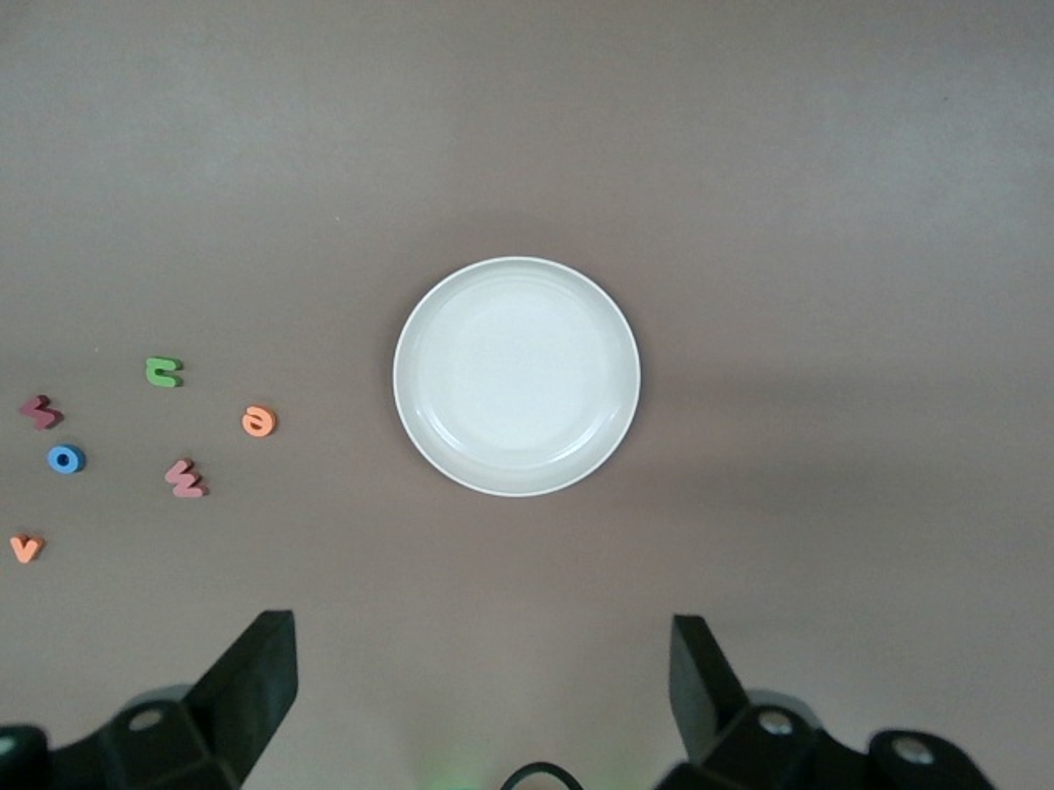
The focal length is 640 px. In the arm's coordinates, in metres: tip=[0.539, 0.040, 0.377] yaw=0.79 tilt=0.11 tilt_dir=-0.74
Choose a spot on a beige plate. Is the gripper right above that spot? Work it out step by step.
Beige plate: pixel (516, 374)
Where the gripper would land: (511, 365)
Offset right in the picture: about 0.005 m
Offset up in the picture: about -0.008 m
Picture right, in the arm's axes = (cos(yaw), sin(yaw)) = (cos(0.79), sin(0.79)) = (0.704, 0.710)
Picture up, in the arm's axes = (-sin(yaw), cos(yaw)) = (-0.710, 0.704)
Move = offset right * picture right + offset up * picture up = 0.005 * (0.704, 0.710) + (-0.008) * (-0.710, 0.704) = (0.009, -0.002) m
New position = tip + move = (0.539, 0.040) + (0.009, -0.002) = (0.548, 0.038) m
Distance to move = sqrt(0.009^2 + (-0.002)^2) = 0.009 m
Lined up (within 0.02 m)? 0.009 < 0.02, so yes
